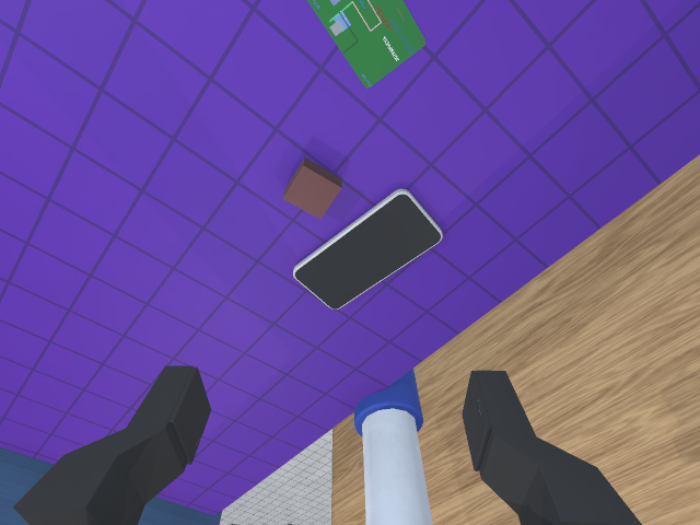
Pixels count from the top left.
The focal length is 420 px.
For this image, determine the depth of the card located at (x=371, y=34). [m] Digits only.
0.302
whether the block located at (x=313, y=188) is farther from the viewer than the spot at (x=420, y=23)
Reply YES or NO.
YES.
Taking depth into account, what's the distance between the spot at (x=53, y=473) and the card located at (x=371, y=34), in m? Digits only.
0.307
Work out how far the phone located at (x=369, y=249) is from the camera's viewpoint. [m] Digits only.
0.399
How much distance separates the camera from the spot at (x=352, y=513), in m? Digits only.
0.844
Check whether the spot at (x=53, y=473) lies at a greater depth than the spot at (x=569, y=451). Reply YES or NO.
NO.
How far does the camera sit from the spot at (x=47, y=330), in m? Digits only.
0.460
